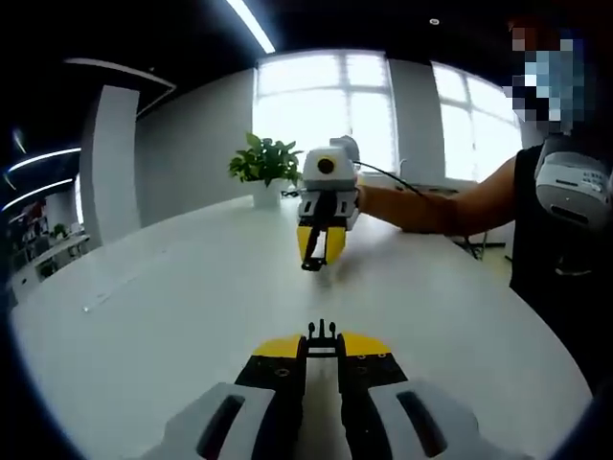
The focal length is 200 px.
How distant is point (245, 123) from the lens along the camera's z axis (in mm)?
2109

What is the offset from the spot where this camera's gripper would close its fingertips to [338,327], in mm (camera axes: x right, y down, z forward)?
(22, 25, 45)

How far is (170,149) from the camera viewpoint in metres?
2.177

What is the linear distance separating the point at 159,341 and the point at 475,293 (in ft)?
1.141

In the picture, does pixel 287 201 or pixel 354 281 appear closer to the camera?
pixel 354 281

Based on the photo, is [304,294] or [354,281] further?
[354,281]

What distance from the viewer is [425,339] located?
139 millimetres

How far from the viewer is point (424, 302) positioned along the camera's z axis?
189 millimetres

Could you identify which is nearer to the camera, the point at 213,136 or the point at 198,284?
the point at 198,284

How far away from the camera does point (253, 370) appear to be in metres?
0.069

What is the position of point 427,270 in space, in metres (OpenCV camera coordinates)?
(0.157, 0.040, 0.254)

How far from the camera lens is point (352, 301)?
206 mm

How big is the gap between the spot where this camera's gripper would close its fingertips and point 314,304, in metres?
0.082

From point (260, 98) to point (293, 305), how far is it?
2805 mm

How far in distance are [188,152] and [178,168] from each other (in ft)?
0.872

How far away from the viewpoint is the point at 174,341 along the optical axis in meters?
0.139

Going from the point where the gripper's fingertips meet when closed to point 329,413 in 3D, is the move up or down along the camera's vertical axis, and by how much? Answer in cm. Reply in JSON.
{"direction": "down", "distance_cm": 5.2}

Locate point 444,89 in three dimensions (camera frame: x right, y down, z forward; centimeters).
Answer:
(172.5, -205.1, 172.6)

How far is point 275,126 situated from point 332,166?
2.412m

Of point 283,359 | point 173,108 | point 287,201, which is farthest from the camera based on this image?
point 173,108

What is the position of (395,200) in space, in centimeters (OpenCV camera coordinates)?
(15.3, -8.1, 37.1)

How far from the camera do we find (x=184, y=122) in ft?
6.787

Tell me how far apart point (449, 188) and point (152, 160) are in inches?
169.04

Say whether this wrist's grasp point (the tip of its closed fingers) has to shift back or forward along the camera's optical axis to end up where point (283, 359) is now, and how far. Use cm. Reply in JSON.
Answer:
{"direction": "back", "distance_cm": 4.4}

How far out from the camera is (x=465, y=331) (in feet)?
0.443

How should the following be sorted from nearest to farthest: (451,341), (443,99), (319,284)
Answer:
(451,341)
(319,284)
(443,99)

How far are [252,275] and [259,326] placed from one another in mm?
111
